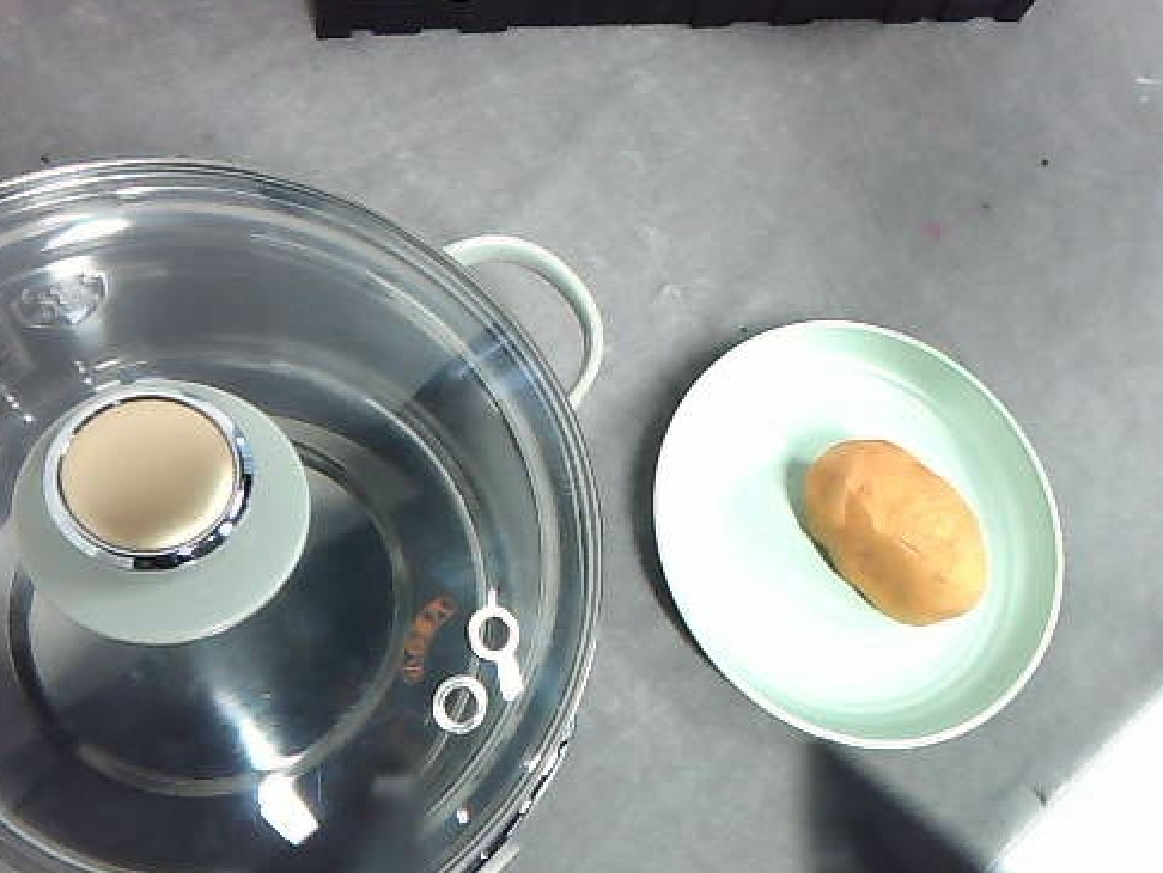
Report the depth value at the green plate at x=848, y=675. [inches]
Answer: From the lens, the green plate at x=848, y=675 is about 20 inches away.
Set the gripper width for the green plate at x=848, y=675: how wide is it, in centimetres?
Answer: Side to side, the width of the green plate at x=848, y=675 is about 20 centimetres.
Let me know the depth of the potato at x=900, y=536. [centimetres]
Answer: The depth of the potato at x=900, y=536 is 47 centimetres.
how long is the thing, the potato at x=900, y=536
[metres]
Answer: Measured end to end, the potato at x=900, y=536 is approximately 0.09 metres.
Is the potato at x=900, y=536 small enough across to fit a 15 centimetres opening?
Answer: Yes
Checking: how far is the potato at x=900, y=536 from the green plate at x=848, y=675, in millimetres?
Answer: The segment joining the potato at x=900, y=536 and the green plate at x=848, y=675 has a length of 73 millimetres.
